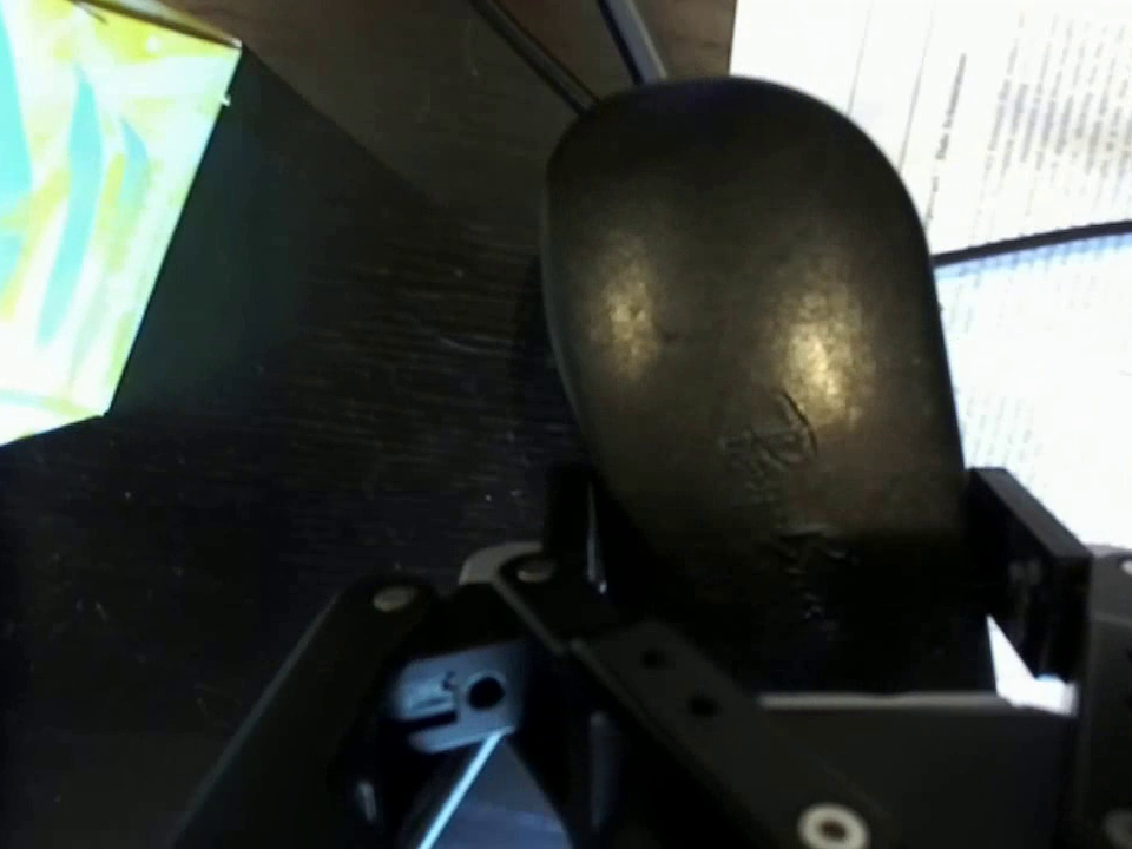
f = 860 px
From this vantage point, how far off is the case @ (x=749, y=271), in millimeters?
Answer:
It's roughly 150 mm from the lens.
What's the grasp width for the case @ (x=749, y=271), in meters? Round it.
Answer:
About 0.07 m across.
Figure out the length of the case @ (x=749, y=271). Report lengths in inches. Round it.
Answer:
4 in.
